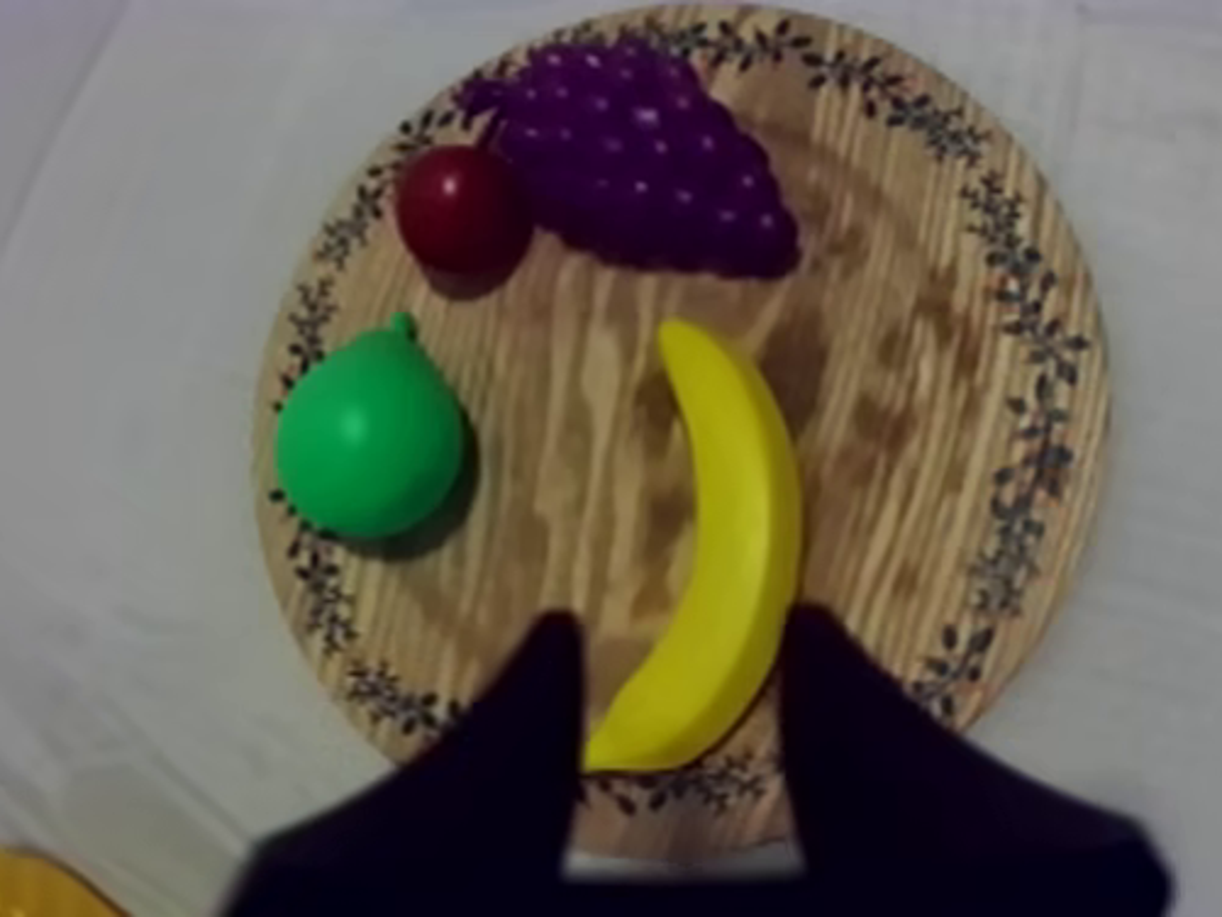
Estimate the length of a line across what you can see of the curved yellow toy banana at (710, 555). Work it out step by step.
Physical size ≈ 13.8 cm
Edge pixels: (673, 767), (746, 354)
Apparent size = √((746 - 673)² + (767 - 354)²) = 419 px
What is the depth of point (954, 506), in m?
0.304
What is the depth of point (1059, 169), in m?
0.323
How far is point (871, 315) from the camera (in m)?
0.335
